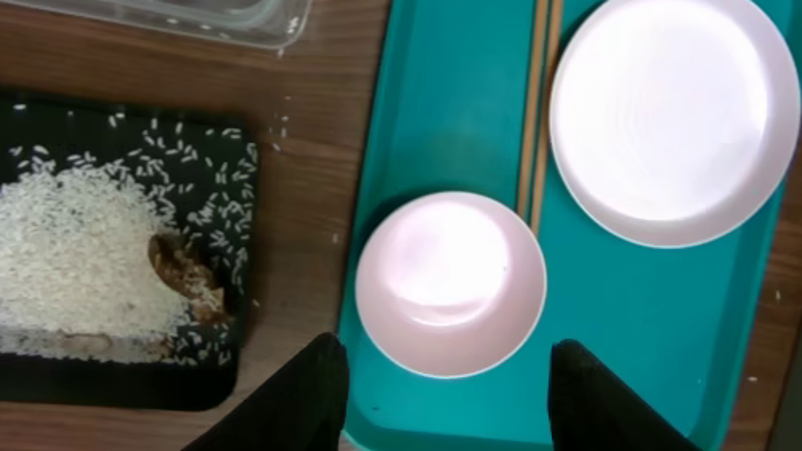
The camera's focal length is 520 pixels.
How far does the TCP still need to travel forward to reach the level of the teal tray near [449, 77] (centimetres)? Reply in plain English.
Projected onto the approach axis, the distance from the fingertips to the teal tray near [449, 77] comes to 27.9 centimetres.
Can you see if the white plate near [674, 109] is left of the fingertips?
No.
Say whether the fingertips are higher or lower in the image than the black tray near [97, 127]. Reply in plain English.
The fingertips are lower in the image.
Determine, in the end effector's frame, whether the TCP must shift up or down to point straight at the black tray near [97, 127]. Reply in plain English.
In gripper coordinates, the vertical direction toward the black tray near [97, 127] is down.
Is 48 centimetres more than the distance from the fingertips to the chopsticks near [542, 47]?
Yes.
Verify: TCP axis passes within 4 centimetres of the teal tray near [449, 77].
Yes.
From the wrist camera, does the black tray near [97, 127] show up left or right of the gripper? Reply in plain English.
Measured against the claw, the black tray near [97, 127] lies left.
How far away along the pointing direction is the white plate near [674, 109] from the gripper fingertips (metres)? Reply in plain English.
In the gripper's forward direction, the gap from the tips to the white plate near [674, 109] measures 0.289 metres.
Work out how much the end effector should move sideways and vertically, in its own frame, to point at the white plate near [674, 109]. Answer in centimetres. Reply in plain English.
To line the gripper up with the white plate near [674, 109] in its own frame, it should move 16.1 centimetres to the right and 5.0 centimetres down.
